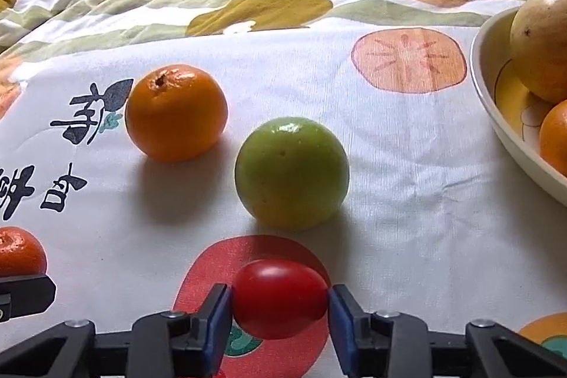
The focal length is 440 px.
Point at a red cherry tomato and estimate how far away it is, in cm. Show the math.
Pixel: (278, 297)
Edges: (279, 259), (279, 339)
Apparent span = 339 - 259 = 80 px
Actual span ≈ 2.6 cm
Distance = focal length · actual span / apparent span = 440 · 2.6 / 80 = 14.3 cm
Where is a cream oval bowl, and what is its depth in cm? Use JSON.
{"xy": [491, 55], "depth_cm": 24.6}
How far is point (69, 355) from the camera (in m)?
0.074
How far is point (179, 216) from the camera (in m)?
0.238
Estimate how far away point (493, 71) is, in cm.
24.8
